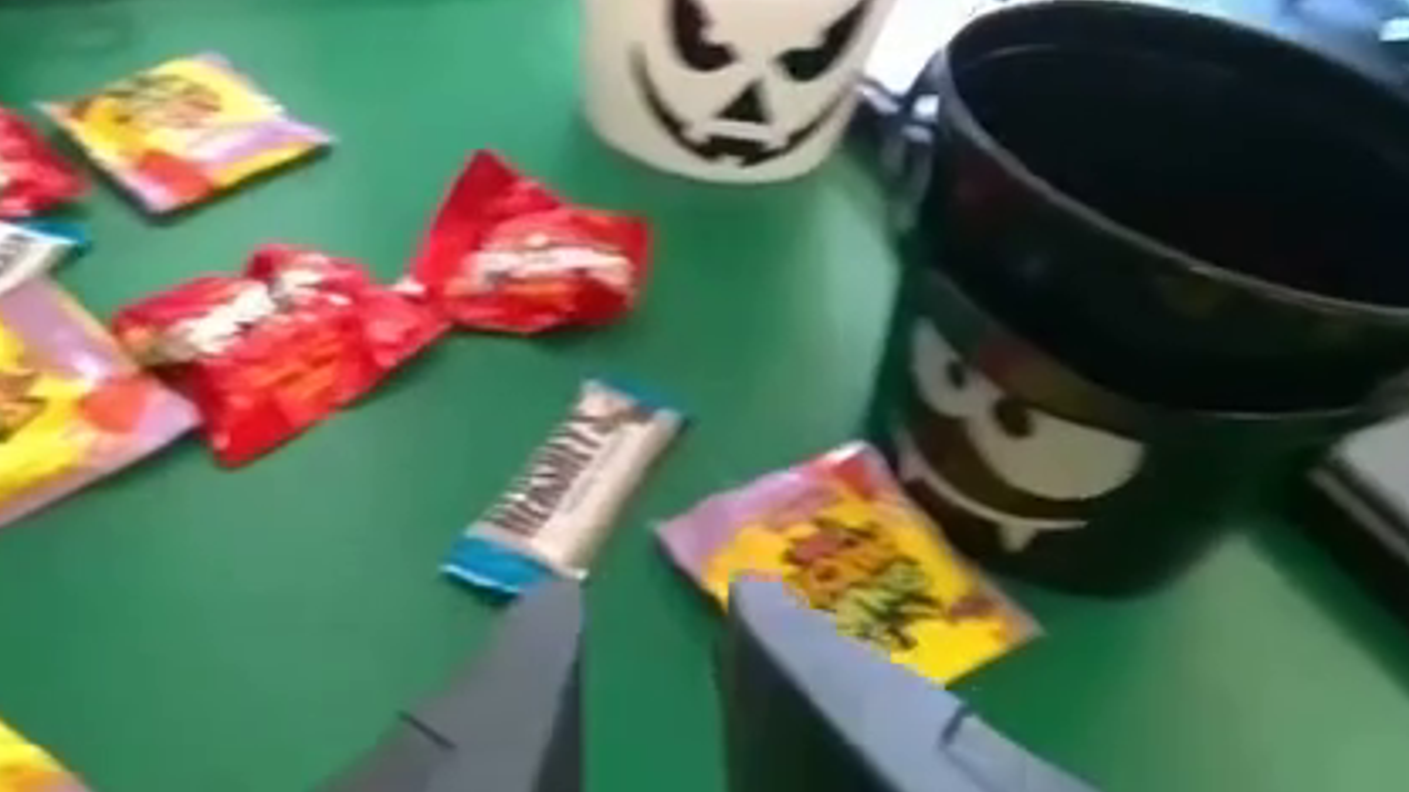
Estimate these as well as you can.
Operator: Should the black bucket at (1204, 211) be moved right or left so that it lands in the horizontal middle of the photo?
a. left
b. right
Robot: a
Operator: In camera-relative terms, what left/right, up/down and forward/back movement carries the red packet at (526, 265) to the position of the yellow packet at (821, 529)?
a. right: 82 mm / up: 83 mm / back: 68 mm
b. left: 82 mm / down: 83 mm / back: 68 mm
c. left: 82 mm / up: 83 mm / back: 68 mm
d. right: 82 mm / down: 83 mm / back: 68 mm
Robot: d
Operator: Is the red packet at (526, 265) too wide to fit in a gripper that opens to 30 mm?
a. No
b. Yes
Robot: b
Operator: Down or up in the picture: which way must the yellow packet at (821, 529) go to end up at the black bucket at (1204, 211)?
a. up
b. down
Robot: a
